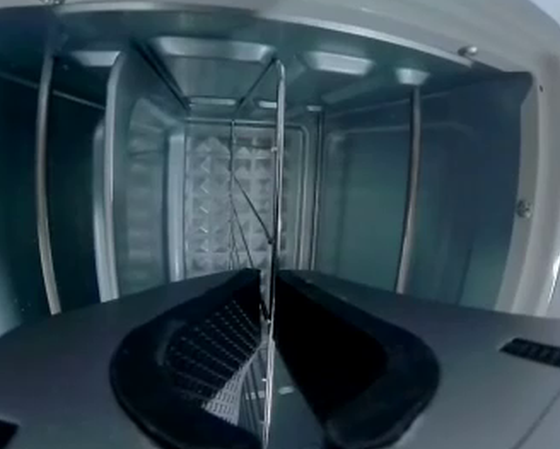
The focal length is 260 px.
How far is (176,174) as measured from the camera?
26.6cm

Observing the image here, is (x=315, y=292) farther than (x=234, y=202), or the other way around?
(x=234, y=202)

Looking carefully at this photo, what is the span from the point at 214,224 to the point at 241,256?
0.055 meters

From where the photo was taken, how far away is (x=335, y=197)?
0.284 meters

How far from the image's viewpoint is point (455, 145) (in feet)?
0.390

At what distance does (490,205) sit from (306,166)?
0.231 meters

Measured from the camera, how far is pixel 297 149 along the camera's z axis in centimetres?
31.0

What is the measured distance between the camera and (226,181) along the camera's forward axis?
30.0 centimetres

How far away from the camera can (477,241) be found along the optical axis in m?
0.117

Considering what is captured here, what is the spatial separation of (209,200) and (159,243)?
76mm

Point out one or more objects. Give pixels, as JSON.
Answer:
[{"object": "wire rack", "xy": [270, 215]}]

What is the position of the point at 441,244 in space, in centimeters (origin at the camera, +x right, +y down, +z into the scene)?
(9.0, 1.6, 13.8)

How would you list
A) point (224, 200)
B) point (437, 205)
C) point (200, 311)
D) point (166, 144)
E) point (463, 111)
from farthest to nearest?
point (224, 200), point (166, 144), point (437, 205), point (463, 111), point (200, 311)

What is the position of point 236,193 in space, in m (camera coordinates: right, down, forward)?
(-0.052, -0.036, 0.308)

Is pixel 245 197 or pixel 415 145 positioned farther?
pixel 245 197

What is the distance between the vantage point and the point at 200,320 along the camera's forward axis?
8.0 cm

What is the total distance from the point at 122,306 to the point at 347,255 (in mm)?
226

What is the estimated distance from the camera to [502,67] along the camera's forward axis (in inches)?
2.79
